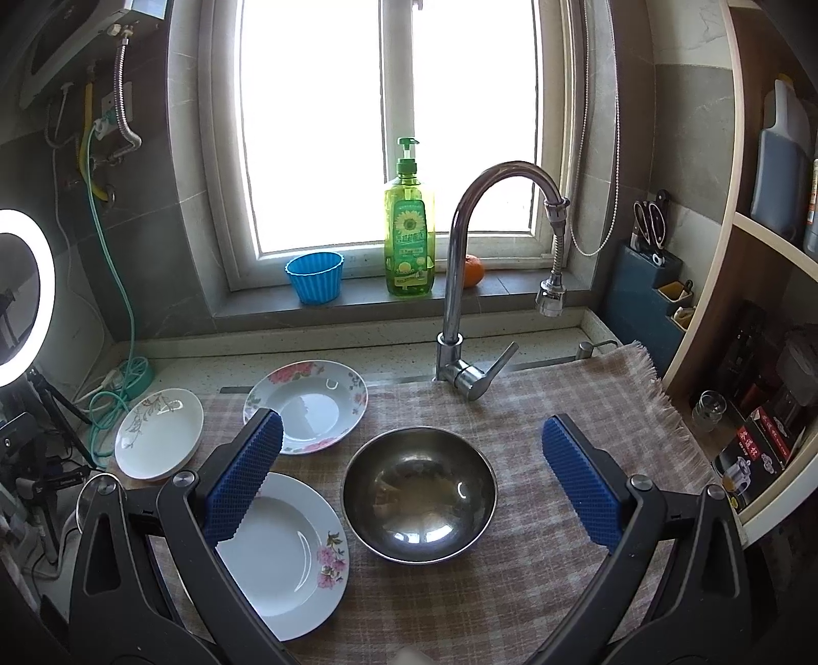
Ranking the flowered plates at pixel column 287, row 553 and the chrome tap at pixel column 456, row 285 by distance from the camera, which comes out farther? the chrome tap
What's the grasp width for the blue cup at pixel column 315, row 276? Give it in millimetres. around 97 mm
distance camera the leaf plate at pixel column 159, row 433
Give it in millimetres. around 359 mm
